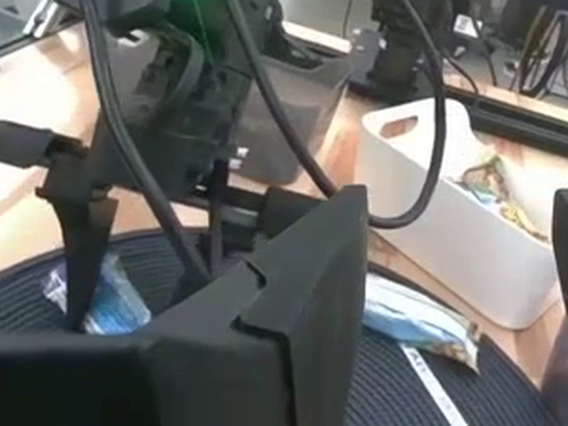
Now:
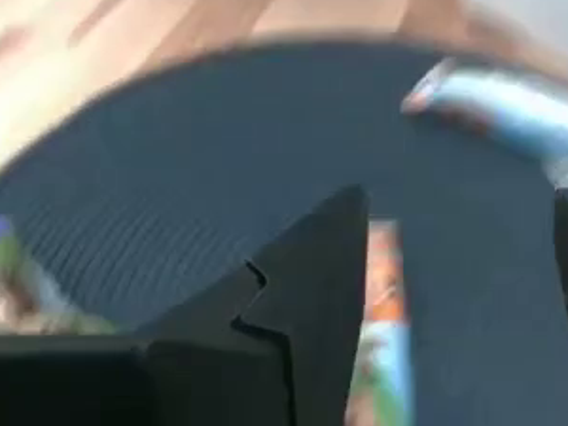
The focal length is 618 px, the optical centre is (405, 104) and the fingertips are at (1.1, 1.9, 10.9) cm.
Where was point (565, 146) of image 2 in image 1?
[417, 330]
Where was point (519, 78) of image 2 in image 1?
[383, 277]
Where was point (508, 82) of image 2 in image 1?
[377, 277]
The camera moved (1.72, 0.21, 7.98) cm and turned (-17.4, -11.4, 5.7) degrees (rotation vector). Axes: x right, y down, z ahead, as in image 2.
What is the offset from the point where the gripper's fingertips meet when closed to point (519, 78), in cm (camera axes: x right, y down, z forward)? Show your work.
In image 1: (383, 277)
Lens distortion: small
Without the rotation = (383, 277) rotated by (17.4, 11.4, -5.7) degrees = (514, 81)
Disparity in x = 514 - 519 = -5 px, too small to triangulate
Depth by eye ≈ 35.2 cm
Right of the camera = (x - centre x) · depth / focal length = (519 - 405) · 35.2 / 618 = 6.5 cm
Down from the camera = (y - centre y) · depth / focal length = (78 - 104) · 35.2 / 618 = -1.5 cm
From the fingertips = (right, down, depth) - fingertips = (6.5, -1.5, 35.2) - (1.1, 1.9, 10.9) = (5.4, -3.4, 24.3) cm
Is that point where the fingertips would close? no
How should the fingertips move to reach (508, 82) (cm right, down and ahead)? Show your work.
In image 1: (377, 277)
Lens distortion: small
Without the rotation = (377, 277) rotated by (17.4, 11.4, -5.7) degrees = (508, 81)
Disparity in y = 81 - 82 = -1 px, too small to triangulate
Depth by eye ≈ 34.8 cm
Right of the camera = (x - centre x) · depth / focal length = (508 - 405) · 34.8 / 618 = 5.8 cm
Down from the camera = (y - centre y) · depth / focal length = (82 - 104) · 34.8 / 618 = -1.2 cm
From the fingertips = (right, down, depth) - fingertips = (5.8, -1.2, 34.8) - (1.1, 1.9, 10.9) = (4.7, -3.1, 23.9) cm
Is that point where the fingertips would close? no
